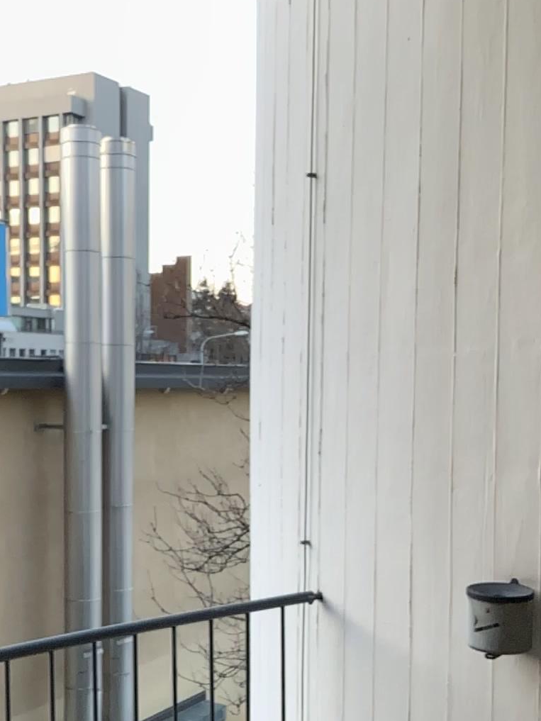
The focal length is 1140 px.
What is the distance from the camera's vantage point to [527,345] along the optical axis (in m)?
2.78

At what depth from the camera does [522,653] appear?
2722mm

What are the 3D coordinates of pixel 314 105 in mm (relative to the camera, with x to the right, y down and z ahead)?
(125, -730, 3366)

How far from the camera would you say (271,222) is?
143 inches

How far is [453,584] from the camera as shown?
2.89 meters

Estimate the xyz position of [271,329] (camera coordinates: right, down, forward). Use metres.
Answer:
(0.00, -0.10, 3.63)

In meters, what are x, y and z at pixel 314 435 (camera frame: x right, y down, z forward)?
(0.13, 0.22, 3.34)

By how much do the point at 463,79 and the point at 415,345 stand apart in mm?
661

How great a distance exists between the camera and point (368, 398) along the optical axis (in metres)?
3.11

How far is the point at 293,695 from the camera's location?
11.0 ft

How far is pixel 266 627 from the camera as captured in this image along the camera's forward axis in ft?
11.4

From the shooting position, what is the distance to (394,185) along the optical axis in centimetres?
305

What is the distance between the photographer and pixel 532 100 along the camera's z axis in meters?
2.79
